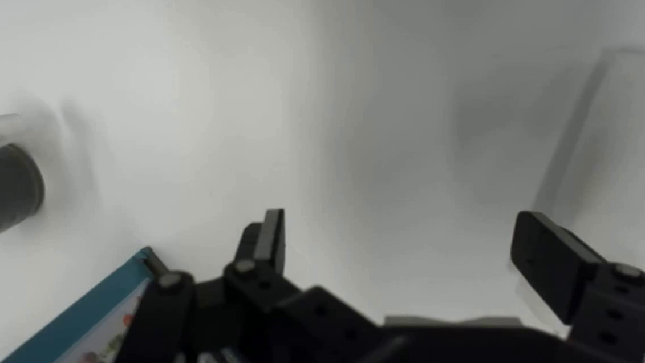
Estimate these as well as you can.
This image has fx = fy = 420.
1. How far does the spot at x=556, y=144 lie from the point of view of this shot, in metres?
~0.242 m.
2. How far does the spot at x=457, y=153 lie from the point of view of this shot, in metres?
~0.256 m.
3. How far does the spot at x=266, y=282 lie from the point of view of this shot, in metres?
~0.110 m.
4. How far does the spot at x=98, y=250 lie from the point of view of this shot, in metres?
~0.345 m.
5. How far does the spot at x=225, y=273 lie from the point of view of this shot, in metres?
~0.114 m.
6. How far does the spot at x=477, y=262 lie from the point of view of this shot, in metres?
~0.276 m.
